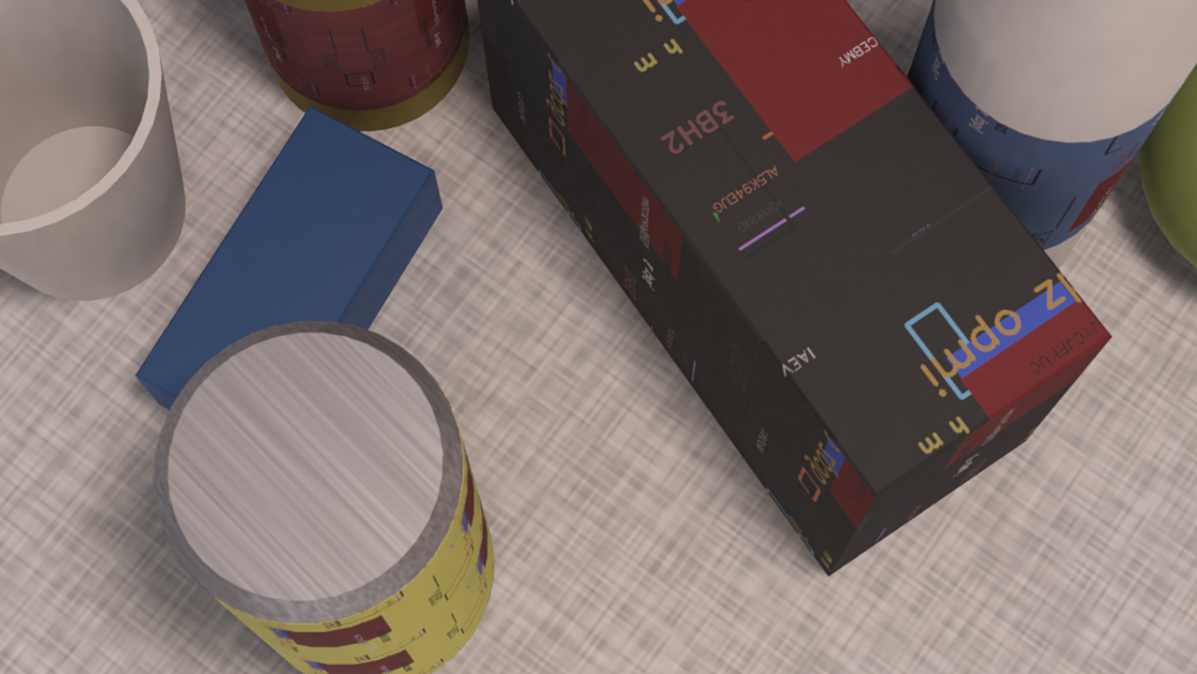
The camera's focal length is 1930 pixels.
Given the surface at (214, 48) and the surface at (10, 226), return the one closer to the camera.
surface at (10, 226)
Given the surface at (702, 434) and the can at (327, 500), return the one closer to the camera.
can at (327, 500)
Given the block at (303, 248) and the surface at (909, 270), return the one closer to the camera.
surface at (909, 270)
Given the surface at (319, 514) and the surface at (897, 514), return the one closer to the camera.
surface at (319, 514)
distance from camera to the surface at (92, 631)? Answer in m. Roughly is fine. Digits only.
0.52
